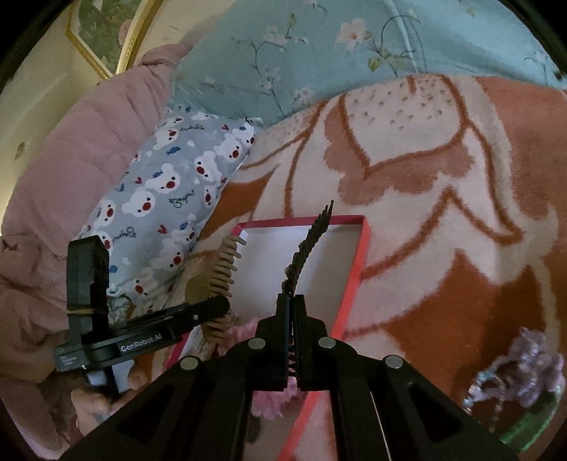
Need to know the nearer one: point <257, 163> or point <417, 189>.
Point <417, 189>.

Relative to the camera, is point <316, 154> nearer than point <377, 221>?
No.

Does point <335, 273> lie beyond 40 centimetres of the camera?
No.

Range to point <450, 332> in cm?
~12.8 centimetres.

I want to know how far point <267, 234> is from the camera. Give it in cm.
~30.8 centimetres.

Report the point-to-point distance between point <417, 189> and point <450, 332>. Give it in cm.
~15.6 centimetres.

